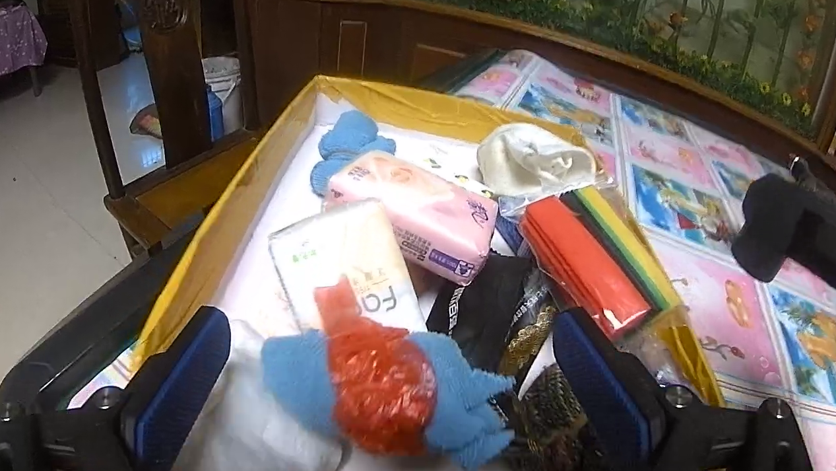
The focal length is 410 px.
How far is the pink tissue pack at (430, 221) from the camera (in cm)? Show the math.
True size ≈ 7.5 cm
Edge pixels: (332, 177), (489, 248)
Apparent size = √((489 - 332)² + (248 - 177)²) = 172 px
Distance from the camera = focal length · true size / apparent size = 410 · 7.5 / 172 = 17.9 cm
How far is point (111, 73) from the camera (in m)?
2.709
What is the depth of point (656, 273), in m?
0.149
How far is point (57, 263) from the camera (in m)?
1.068
